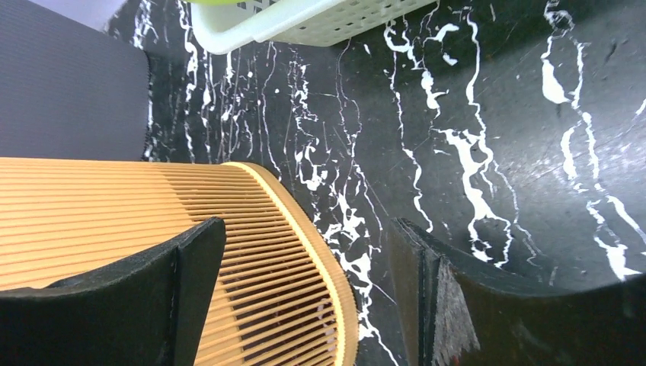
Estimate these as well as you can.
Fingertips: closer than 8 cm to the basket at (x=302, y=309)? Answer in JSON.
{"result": false}
